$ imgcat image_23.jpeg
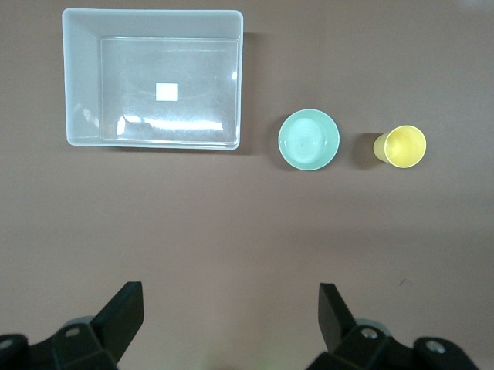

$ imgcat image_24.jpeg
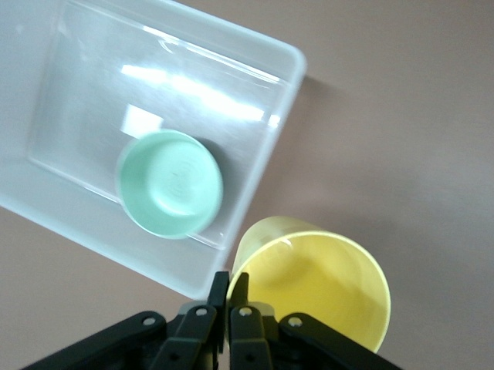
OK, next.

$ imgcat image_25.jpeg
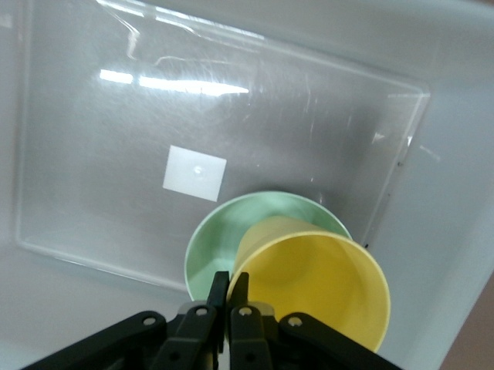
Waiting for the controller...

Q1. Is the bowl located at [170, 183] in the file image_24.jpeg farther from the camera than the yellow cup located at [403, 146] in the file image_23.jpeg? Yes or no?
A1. No

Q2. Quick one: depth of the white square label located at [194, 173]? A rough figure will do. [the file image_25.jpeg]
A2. 24 centimeters

